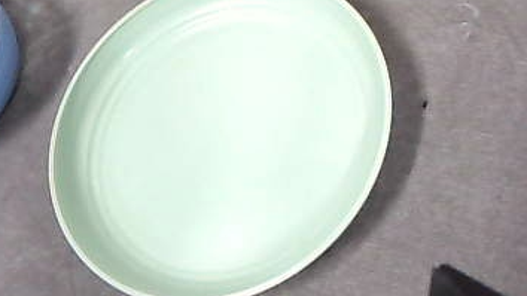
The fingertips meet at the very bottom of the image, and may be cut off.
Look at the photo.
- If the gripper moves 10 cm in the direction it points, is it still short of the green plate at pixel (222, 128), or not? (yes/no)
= yes
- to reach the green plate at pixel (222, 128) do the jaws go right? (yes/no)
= yes
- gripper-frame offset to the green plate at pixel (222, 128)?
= right 2.2 cm, down 6.8 cm, forward 25.4 cm
